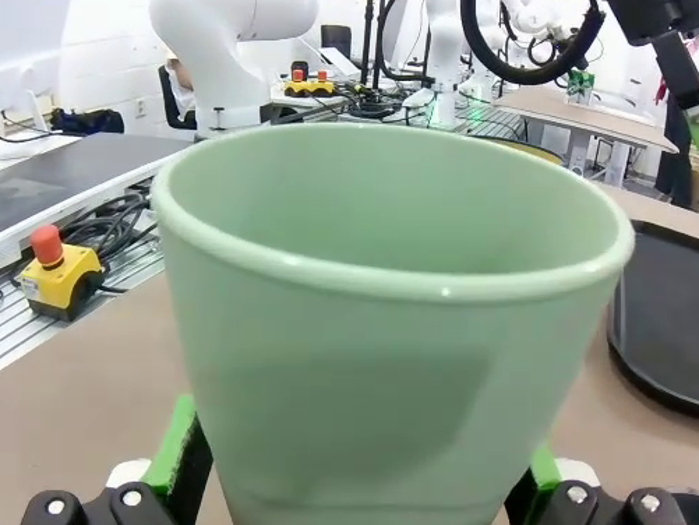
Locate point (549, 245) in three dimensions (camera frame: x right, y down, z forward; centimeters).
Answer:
(4.2, -0.4, 10.1)

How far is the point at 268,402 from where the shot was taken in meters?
0.066

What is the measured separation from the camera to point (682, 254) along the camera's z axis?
48.4 centimetres

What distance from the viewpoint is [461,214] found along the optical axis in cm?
11.9

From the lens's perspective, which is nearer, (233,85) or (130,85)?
(233,85)

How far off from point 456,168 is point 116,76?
310.3 centimetres

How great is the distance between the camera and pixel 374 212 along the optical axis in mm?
126

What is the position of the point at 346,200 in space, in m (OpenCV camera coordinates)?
(-0.001, -0.015, 0.124)

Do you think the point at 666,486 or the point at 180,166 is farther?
the point at 666,486

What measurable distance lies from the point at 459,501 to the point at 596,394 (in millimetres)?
244

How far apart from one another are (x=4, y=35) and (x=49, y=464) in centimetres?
110.5

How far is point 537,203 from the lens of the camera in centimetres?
10.4

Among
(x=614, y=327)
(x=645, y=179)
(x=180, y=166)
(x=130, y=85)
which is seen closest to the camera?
(x=180, y=166)

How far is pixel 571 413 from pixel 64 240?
0.700 m

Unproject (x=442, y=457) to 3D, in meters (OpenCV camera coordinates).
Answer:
(0.013, 0.028, 0.068)

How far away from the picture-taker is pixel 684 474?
21.6 centimetres

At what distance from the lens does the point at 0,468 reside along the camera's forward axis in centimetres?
19.1

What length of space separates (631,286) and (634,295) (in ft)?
0.059

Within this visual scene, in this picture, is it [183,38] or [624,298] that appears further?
[183,38]

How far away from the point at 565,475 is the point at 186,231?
0.299 ft

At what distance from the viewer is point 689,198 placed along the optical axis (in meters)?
3.077

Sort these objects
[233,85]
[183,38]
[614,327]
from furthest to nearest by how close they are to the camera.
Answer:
[233,85], [183,38], [614,327]

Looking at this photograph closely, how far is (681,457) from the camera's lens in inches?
8.97
